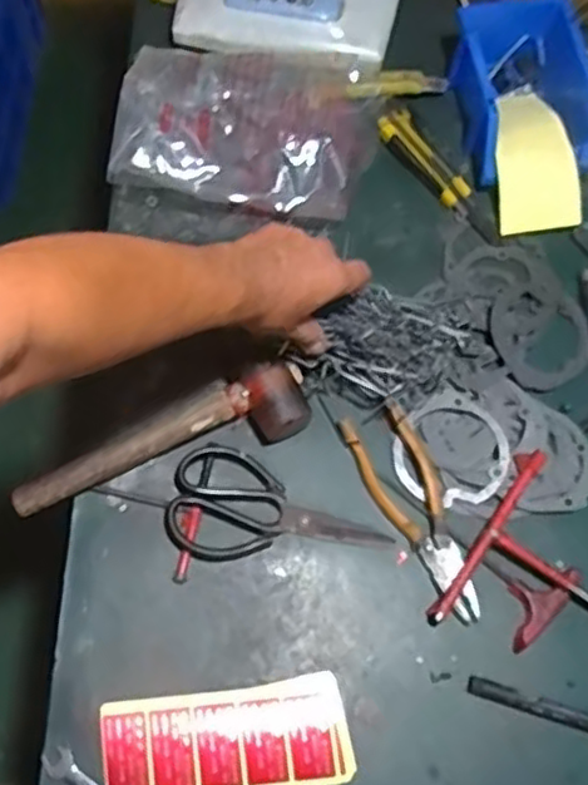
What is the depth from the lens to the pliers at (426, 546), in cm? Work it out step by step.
Opposite edges: (338, 419), (480, 615)
Physical span parallel to the image plane ≈ 21.2 cm
Span in pixels = √((480 − 338)² + (615 − 419)²) = 242 px
Focal length ≈ 770 px
Depth = focal length × physical span ÷ span in pixels = 770 × 21.2 ÷ 242 = 67.5 cm
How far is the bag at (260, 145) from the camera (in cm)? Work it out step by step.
Opposite edges: (116, 114), (376, 145)
Physical span parallel to the image plane ≈ 26.5 cm
Span in pixels = √((376 − 116)² + (145 − 114)²) = 262 px
Depth = focal length × physical span ÷ span in pixels = 770 × 26.5 ÷ 262 = 77.9 cm
